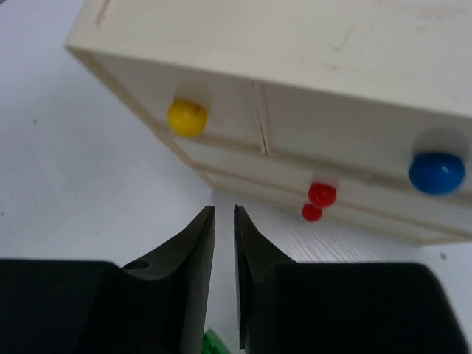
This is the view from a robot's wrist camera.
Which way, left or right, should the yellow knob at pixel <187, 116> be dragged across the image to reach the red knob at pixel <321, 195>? Right.
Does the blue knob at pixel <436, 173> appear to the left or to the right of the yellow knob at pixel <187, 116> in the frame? Right.
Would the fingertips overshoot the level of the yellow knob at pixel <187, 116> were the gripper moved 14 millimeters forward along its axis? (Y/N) N.
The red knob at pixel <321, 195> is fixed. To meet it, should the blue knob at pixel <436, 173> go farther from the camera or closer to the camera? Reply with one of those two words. Farther.
